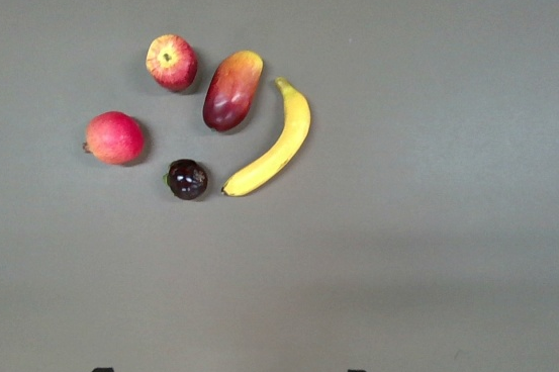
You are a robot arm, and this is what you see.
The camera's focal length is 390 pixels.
The longest measurement of the elongated fruit at [235, 81] is around 11.7 cm.
From the image, the width of the elongated fruit at [235, 81] is estimated at 6.2 cm.
From the viewpoint of this photo, the elongated fruit at [235, 81] is 54.0 cm away.
The banana at [253, 176] lies at roughly 57.7 cm from the camera.
The distance between the lens and the apple at [172, 60] is 53.0 cm.
